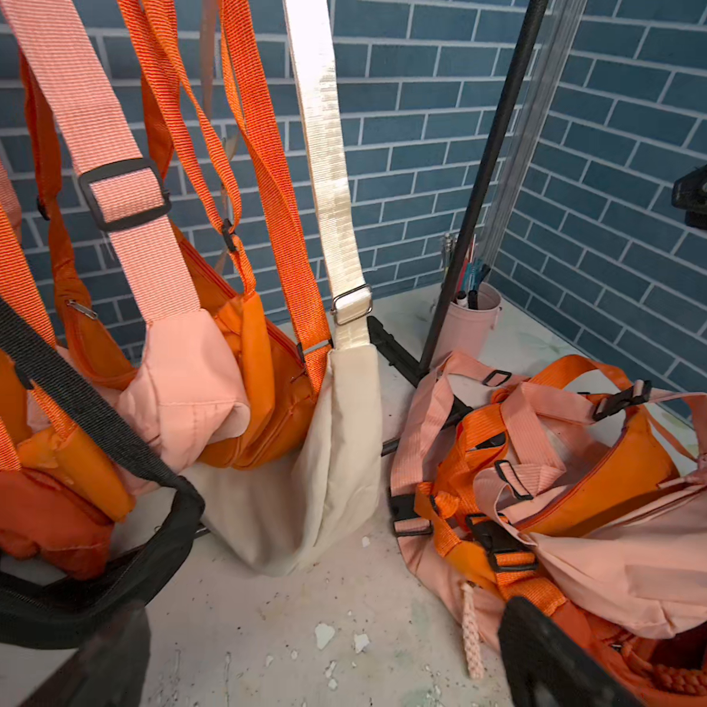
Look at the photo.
the pink strap seen at (68, 79) left-right offset (m; count right as positive) ... -0.132
the pink strap seen at (68, 79) depth (from camera) (m) ... 0.204
